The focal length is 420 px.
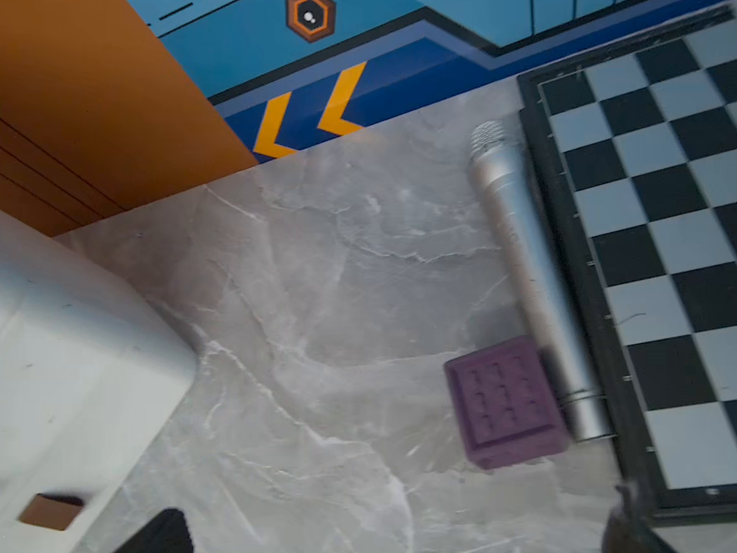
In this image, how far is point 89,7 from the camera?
389 mm

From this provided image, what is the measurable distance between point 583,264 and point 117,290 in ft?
1.286

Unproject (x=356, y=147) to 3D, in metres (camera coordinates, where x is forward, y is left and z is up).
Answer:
(0.456, 0.011, 0.127)

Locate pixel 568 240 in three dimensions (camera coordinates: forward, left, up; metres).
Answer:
(0.279, -0.136, 0.022)

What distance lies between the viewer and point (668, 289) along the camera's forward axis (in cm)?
24.1

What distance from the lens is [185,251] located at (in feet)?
1.593

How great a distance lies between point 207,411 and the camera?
0.379 metres

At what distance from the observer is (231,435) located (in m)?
0.358

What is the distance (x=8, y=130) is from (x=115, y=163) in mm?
97

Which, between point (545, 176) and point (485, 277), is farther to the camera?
point (485, 277)

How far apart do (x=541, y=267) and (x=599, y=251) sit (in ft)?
0.121

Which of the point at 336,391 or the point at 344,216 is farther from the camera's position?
the point at 344,216

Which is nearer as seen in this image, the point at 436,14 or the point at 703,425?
the point at 703,425

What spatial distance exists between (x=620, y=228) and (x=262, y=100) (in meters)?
0.367

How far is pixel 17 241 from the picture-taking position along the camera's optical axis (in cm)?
31.9

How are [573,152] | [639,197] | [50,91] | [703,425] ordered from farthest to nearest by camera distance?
1. [50,91]
2. [573,152]
3. [639,197]
4. [703,425]

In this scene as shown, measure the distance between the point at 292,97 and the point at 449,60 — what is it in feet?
0.547

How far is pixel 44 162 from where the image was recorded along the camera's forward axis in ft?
1.684

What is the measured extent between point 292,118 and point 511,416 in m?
0.379

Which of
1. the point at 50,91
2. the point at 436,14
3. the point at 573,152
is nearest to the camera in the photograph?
the point at 573,152

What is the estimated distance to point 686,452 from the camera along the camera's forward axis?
204mm

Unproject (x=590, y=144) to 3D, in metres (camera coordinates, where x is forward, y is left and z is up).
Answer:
(0.304, -0.164, 0.090)

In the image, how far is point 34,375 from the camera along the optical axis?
29.0cm
